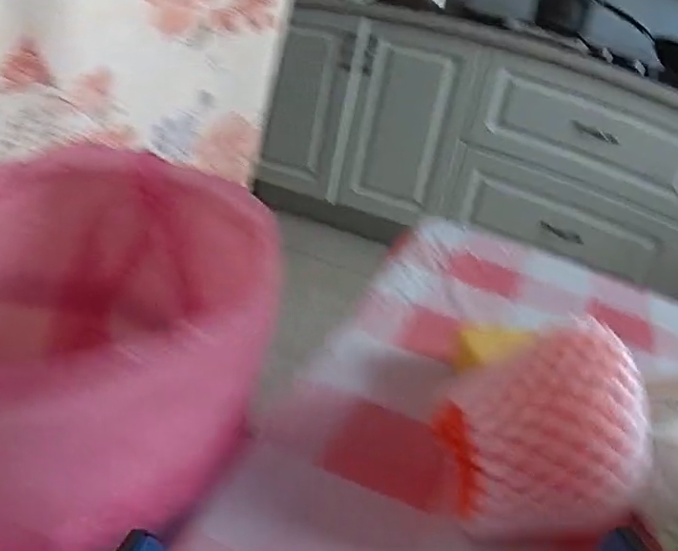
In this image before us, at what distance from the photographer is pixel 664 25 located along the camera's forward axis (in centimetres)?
175.0

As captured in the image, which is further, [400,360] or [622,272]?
[622,272]

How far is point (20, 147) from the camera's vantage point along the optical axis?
1.357 feet

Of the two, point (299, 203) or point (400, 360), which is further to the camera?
point (299, 203)

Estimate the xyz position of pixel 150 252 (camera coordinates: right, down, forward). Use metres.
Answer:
(-0.113, -0.017, 0.343)

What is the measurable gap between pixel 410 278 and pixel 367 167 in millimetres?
1539

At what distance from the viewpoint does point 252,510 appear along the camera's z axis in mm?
222

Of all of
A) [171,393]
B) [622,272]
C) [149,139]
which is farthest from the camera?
[622,272]

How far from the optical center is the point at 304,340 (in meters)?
1.460

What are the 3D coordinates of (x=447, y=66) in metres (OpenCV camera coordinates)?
(0.313, -0.641, 1.684)

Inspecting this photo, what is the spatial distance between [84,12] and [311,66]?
5.044ft

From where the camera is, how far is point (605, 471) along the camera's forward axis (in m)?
0.200

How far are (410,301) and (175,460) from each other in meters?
0.227

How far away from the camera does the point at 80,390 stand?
5.98 inches

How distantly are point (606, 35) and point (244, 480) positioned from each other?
204.3cm

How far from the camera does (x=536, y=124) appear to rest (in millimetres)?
1631

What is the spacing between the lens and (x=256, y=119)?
701 mm
